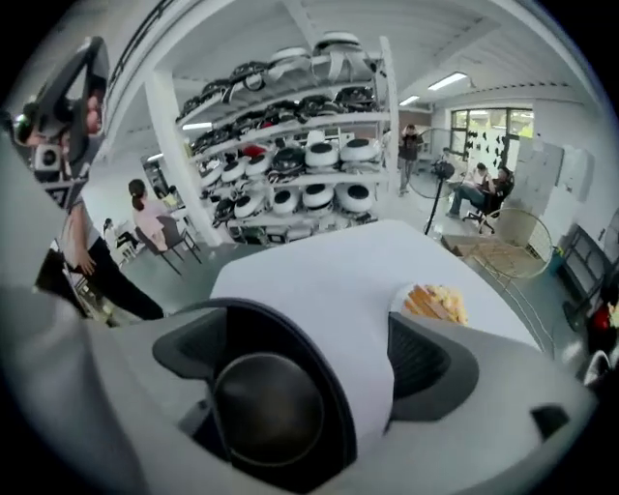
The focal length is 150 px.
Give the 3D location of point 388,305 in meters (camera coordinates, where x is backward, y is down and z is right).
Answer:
(-0.239, 0.117, 0.150)

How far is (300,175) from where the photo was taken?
3.824ft

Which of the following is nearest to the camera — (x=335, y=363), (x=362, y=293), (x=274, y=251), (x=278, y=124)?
(x=335, y=363)

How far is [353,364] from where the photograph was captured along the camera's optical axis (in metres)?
0.177

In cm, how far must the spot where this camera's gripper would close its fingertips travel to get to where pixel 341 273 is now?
22.9

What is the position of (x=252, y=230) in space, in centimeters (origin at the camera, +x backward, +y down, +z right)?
(-181.8, -16.3, -70.3)

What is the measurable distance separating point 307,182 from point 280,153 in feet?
1.217

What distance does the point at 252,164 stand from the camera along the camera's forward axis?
4.102ft

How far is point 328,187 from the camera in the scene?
1.255 m

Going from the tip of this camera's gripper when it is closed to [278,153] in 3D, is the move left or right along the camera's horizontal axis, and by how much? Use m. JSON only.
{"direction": "left", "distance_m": 0.255}

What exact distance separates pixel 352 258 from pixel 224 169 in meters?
1.617

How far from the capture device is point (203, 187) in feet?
4.535

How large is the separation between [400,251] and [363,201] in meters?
0.875

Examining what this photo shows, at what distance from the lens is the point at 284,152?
45.25 inches

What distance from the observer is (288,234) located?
1.683 metres

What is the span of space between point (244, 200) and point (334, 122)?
46.25 inches

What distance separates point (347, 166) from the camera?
1011 millimetres

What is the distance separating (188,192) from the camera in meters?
1.389

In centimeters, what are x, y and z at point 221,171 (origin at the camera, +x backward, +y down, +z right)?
(-135.6, -77.3, -92.1)

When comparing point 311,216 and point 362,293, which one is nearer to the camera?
point 362,293

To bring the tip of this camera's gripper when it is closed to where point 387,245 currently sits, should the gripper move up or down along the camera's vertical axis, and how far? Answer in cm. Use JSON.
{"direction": "up", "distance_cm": 4.8}

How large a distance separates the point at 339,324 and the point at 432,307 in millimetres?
155

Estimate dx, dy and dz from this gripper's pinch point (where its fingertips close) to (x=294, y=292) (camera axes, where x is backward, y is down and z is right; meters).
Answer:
(-0.193, 0.051, -0.020)

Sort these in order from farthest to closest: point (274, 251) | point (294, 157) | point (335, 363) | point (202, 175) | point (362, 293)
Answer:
point (202, 175)
point (294, 157)
point (274, 251)
point (362, 293)
point (335, 363)

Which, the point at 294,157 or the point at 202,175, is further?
the point at 202,175

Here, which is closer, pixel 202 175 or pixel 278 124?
pixel 278 124

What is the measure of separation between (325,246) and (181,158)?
1.888 metres
